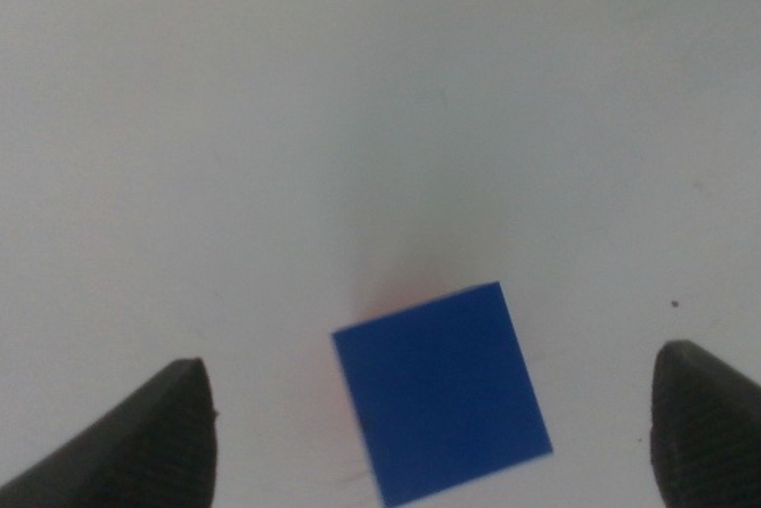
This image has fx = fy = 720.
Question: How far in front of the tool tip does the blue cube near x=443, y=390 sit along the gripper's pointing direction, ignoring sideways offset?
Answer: It's 10.0cm.

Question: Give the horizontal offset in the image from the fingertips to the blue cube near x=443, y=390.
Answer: Should be 0.5cm right.

